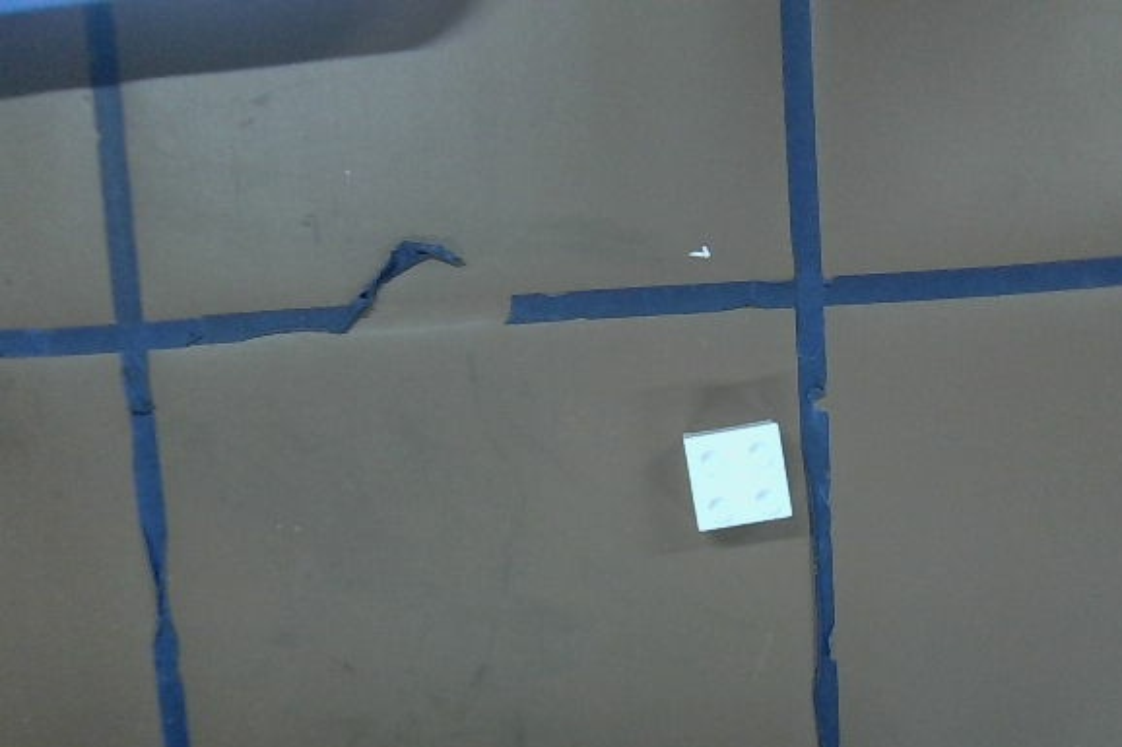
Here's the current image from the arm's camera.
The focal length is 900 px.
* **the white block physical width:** 3 cm
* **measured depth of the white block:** 31 cm
